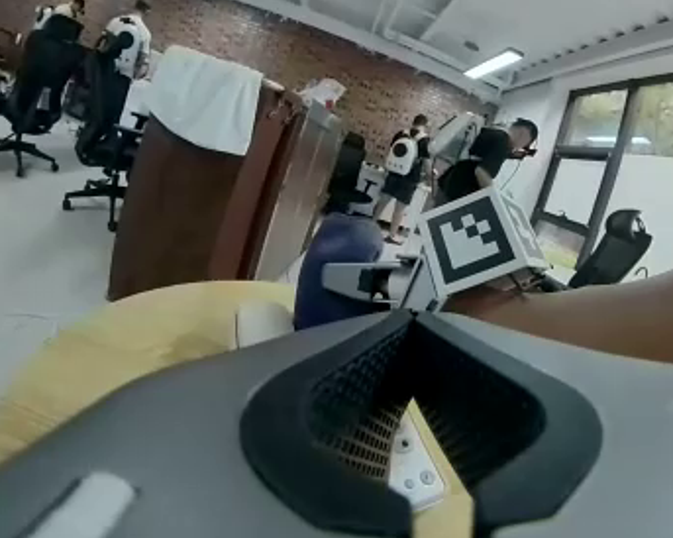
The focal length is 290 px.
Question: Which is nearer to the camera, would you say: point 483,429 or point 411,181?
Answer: point 483,429

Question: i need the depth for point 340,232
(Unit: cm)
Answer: about 31.8 centimetres

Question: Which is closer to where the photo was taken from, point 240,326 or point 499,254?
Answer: point 499,254

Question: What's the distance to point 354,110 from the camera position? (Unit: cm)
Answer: about 376.1 centimetres

